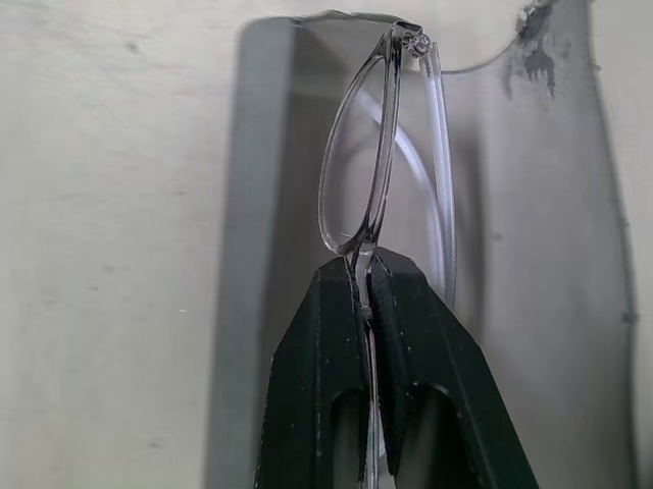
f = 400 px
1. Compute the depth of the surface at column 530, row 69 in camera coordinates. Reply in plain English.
The image puts the surface at column 530, row 69 at a depth of 12.2cm.
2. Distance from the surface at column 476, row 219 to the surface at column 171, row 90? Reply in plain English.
A straight line from the surface at column 171, row 90 to the surface at column 476, row 219 would be 10.6cm long.
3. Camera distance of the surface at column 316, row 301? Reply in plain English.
The distance from the camera to the surface at column 316, row 301 is 7.5cm.
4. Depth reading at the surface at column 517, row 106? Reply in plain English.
From where the picture was taken, the surface at column 517, row 106 is about 12.1cm away.
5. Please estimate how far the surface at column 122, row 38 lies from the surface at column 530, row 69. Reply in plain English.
The vector from the surface at column 122, row 38 to the surface at column 530, row 69 has a length of 13.7cm.
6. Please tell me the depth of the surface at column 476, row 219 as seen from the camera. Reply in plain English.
Along the camera's viewing axis, the surface at column 476, row 219 is 11.6cm out.
